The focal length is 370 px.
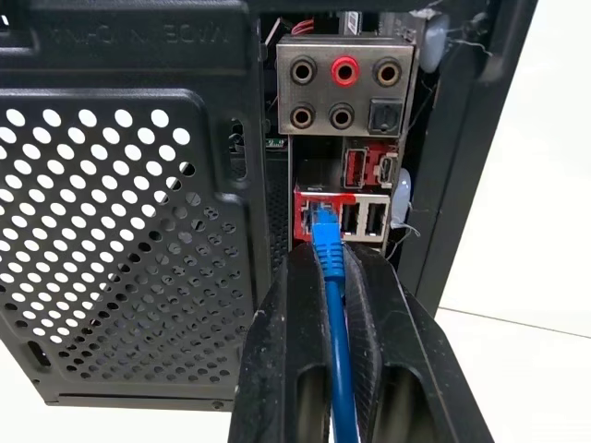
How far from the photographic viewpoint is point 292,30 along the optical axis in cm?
9.9

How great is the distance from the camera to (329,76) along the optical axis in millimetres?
96

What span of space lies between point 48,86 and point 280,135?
2.56 inches

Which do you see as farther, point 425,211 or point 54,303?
point 54,303

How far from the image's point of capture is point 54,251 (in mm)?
130

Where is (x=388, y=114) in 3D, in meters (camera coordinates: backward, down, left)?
(-0.100, -0.030, -0.027)

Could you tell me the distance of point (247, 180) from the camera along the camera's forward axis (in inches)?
4.45

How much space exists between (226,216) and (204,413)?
0.128m

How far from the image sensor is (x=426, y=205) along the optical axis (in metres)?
0.115

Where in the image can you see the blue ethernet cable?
(339,368)

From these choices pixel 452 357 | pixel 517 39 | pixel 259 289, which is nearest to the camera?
pixel 452 357

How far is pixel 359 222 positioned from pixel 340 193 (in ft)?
0.043

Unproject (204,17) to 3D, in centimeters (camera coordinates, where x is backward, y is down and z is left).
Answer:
(-8.7, -5.0, 2.1)

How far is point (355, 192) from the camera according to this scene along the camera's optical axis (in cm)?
11.7

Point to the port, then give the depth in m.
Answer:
[310,214], 0.119 m

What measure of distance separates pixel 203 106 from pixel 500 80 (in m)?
0.079

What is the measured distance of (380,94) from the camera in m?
0.098

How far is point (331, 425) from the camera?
64 millimetres
